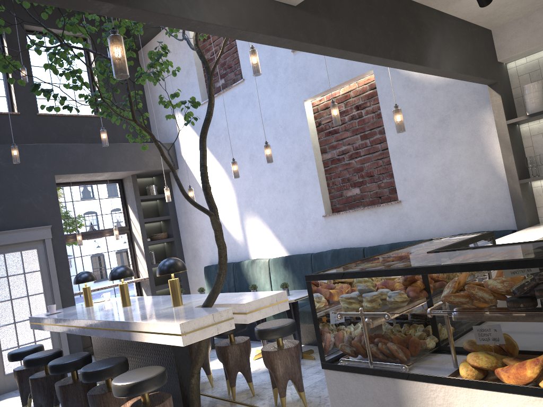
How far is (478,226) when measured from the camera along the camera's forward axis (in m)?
4.85

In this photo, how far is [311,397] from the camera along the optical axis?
13.8 ft

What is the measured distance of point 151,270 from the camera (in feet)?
28.1

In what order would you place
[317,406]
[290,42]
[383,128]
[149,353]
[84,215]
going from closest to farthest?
[290,42] → [317,406] → [149,353] → [383,128] → [84,215]

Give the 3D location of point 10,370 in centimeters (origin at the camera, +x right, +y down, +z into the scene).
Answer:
(-362, 226, 654)

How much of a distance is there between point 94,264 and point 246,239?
2.84 meters

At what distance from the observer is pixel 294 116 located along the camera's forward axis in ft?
21.6

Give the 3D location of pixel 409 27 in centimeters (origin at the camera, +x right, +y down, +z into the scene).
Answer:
(98, -128, 333)

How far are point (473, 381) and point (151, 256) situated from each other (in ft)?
25.0

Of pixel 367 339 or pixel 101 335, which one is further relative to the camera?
pixel 101 335

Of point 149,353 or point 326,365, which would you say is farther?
point 149,353

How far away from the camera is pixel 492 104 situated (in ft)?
14.2

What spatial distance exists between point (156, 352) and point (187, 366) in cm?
36

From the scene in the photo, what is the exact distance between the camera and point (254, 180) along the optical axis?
7319mm

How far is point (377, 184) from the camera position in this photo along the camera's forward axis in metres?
5.86

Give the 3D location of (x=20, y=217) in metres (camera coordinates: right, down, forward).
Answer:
(-3.70, 0.13, 6.92)

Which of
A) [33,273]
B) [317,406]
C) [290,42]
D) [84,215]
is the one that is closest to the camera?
[290,42]

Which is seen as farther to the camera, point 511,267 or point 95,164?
point 95,164

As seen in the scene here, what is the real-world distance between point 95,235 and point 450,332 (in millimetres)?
7628

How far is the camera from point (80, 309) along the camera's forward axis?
212 inches

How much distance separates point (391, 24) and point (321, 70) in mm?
3033

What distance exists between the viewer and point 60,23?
3.17 metres

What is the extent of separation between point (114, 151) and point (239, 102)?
2404 mm
